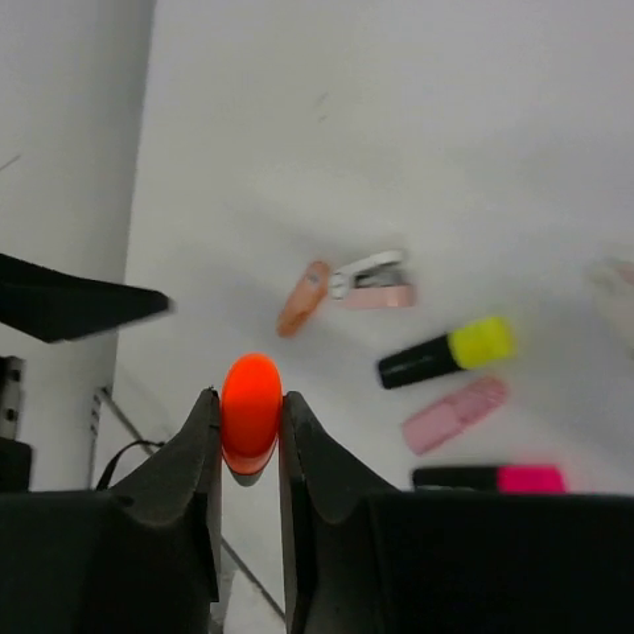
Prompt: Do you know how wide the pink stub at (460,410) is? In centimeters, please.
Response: Somewhere near 2 centimeters.

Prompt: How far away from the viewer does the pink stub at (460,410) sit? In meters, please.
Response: It's about 0.34 meters away.

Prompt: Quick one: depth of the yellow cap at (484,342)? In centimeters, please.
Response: 32 centimeters or so.

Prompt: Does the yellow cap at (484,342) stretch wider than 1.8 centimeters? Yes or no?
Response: Yes.

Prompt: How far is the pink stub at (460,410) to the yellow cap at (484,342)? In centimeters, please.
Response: Roughly 5 centimeters.

